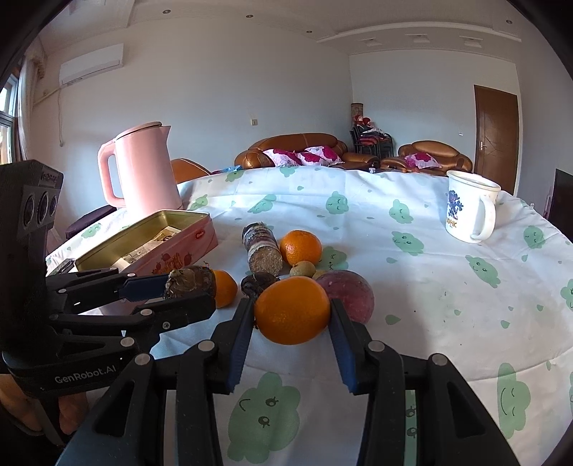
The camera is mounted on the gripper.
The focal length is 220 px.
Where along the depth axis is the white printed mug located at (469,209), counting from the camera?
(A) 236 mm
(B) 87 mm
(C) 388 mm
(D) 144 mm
A
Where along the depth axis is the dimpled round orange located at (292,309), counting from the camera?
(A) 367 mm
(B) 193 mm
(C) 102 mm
C
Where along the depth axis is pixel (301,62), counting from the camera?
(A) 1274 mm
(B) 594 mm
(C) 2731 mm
C
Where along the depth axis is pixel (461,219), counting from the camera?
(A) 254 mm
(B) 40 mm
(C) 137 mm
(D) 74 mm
A
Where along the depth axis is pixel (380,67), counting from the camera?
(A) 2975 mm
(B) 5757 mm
A
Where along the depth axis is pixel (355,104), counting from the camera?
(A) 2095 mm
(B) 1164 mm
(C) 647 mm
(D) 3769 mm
D
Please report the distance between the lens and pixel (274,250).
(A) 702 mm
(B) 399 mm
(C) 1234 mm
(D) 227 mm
D
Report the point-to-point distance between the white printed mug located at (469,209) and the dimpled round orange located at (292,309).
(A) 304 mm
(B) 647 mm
A
